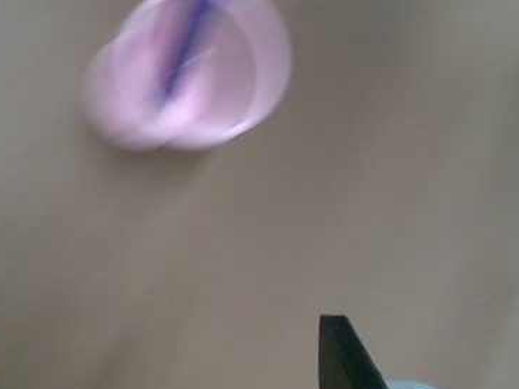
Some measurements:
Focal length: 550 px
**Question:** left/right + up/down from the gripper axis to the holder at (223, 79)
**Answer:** right: 3 centimeters, up: 7 centimeters

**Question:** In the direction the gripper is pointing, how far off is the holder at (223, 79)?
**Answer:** around 25 centimeters

